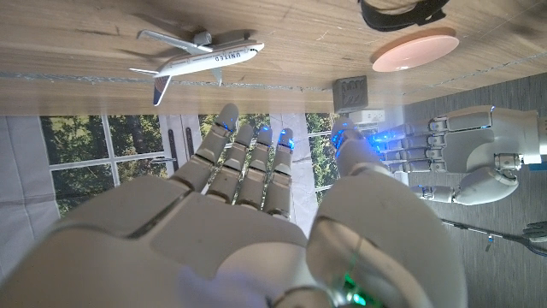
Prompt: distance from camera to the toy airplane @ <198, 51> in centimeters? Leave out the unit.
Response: 19.4

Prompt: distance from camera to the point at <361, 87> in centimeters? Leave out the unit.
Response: 36.3

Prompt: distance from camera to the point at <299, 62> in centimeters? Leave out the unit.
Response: 27.2

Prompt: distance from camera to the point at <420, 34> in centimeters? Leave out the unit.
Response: 22.8

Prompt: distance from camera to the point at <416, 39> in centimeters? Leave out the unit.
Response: 23.4

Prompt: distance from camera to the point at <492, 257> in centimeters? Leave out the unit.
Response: 139.2

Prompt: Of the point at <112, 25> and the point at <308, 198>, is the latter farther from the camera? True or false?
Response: true

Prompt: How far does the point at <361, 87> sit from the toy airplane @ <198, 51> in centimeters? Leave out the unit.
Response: 29.6

